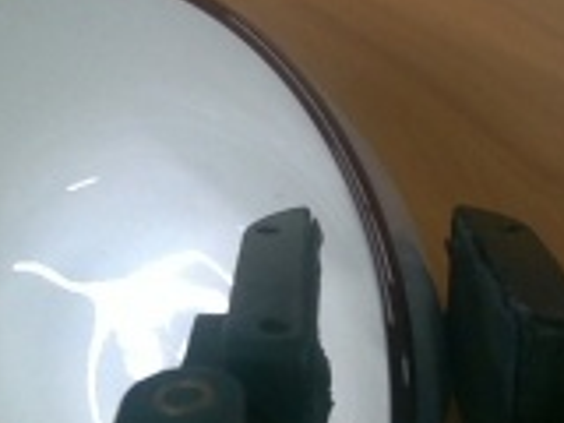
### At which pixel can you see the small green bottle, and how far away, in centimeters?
small green bottle not visible

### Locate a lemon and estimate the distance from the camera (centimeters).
no lemon visible

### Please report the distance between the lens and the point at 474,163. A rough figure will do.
about 14 cm

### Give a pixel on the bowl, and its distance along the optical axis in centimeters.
47,311, 15 cm

